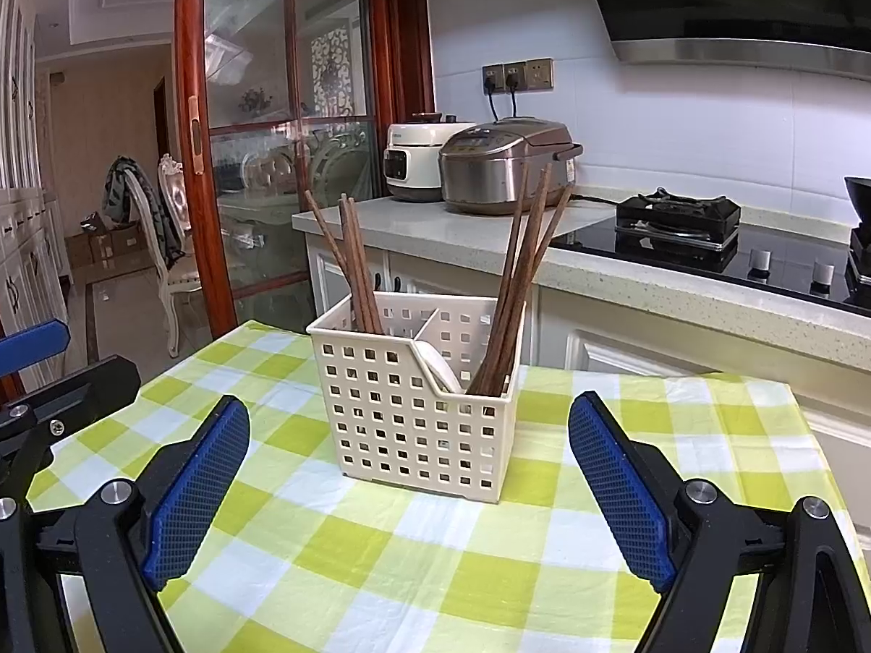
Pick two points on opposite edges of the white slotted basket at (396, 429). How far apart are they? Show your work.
Actual size ≈ 16.0 cm
Edges: (401, 484), (418, 294)
Apparent size = sqrt((418 - 401)^2 + (484 - 294)^2) = 191 px
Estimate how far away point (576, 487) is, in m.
0.327
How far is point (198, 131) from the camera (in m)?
1.087
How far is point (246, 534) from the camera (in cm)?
29.7
